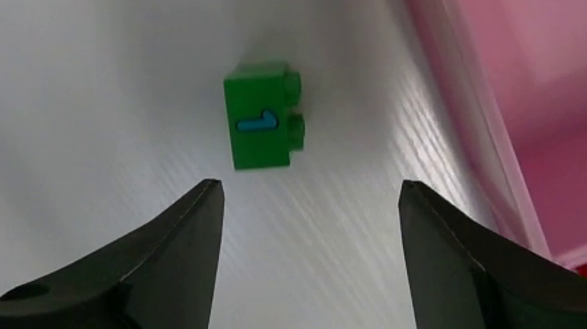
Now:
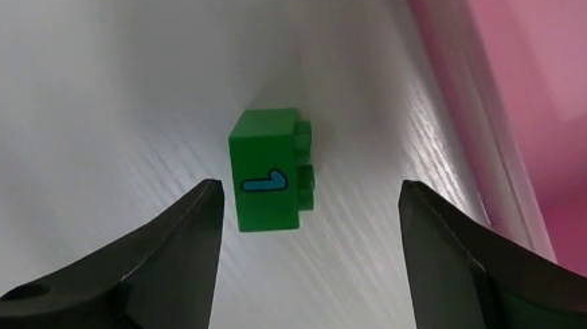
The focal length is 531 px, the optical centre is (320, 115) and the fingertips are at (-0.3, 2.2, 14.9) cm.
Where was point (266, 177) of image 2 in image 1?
[258, 117]
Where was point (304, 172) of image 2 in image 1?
[294, 118]
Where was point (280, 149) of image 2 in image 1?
[271, 91]
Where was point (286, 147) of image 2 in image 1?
[277, 88]
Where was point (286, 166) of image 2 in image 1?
[277, 106]
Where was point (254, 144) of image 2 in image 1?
[247, 86]
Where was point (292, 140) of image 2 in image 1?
[282, 82]
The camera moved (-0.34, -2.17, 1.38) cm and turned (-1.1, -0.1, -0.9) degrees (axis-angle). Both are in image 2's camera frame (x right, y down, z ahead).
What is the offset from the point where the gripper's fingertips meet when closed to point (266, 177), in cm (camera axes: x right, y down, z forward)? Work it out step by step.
In image 1: (258, 117)
Lens distortion: small
With the camera's turn undone = (258, 117) rotated by (1.1, 0.1, 0.9) degrees = (259, 106)
Parallax in y = 106 − 177 = -71 px
Pixels from centre = 106 − 115 = -9 px
Depth = (focal length × move down − pixels from centre × move ahead) / parallax = (531 × (-2.17) − (-9) × 1.38) / (-71) = (-1152.27 − (-12.42)) / (-71) = -1139.85 / (-71) = 16.1 cm
Right of the camera = (x − centre x) × depth / focal length = (266 − 320) × 16.1 / 531 = -1.6 cm
Down from the camera = (y − centre y) × depth / focal length = (177 − 115) × 16.1 / 531 = 1.9 cm
From the fingertips = (right, down, depth) − fingertips = (-1.6, 1.9, 16.1) − (-0.3, 2.2, 14.9) = (-1.3, -0.3, 1.2) cm
Between the fingers? maybe
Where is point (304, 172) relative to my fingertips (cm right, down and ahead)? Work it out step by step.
In image 1: (294, 118)
Lens distortion: small
With the camera's turn undone = (294, 118) rotated by (1.1, 0.1, 0.9) degrees = (295, 107)
Parallax in y = 107 − 172 = -65 px
Pixels from centre = 107 − 115 = -8 px
Depth = (focal length × move down − pixels from centre × move ahead) / parallax = (531 × (-2.17) − (-8) × 1.38) / (-65) = (-1152.27 − (-11.04)) / (-65) = -1141.23 / (-65) = 17.6 cm
Right of the camera = (x − centre x) × depth / focal length = (304 − 320) × 17.6 / 531 = -0.5 cm
Down from the camera = (y − centre y) × depth / focal length = (172 − 115) × 17.6 / 531 = 1.9 cm
From the fingertips = (right, down, depth) − fingertips = (-0.5, 1.9, 17.6) − (-0.3, 2.2, 14.9) = (-0.2, -0.3, 2.7) cm
Between the fingers? no
